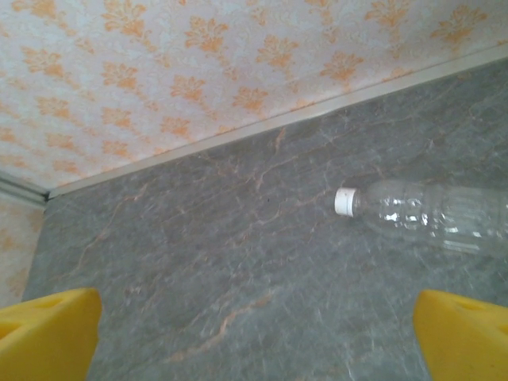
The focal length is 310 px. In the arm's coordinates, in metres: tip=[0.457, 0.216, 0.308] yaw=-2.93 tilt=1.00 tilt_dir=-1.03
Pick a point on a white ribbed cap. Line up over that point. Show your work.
White ribbed cap: pixel (344, 196)
Where the gripper would land: (380, 331)
Error right in the picture ≈ -0.009 m
Error up in the picture ≈ 0.136 m
Picture right, in the arm's axes = (cos(yaw), sin(yaw)) = (cos(-2.93), sin(-2.93)) = (-0.978, -0.210)
Picture up, in the arm's axes = (-sin(yaw), cos(yaw)) = (0.210, -0.978)
Move = error right · picture right + error up · picture up = -0.009 · (-0.978, -0.210) + 0.136 · (0.210, -0.978) = (0.037, -0.131) m
New position = tip + move = (0.457, 0.216) + (0.037, -0.131) = (0.494, 0.085) m
Length of the move = √(0.037² + (-0.131)²) = 0.136 m
Lined up to begin with (within 0.02 m)? 0.136 ≥ 0.02, so no
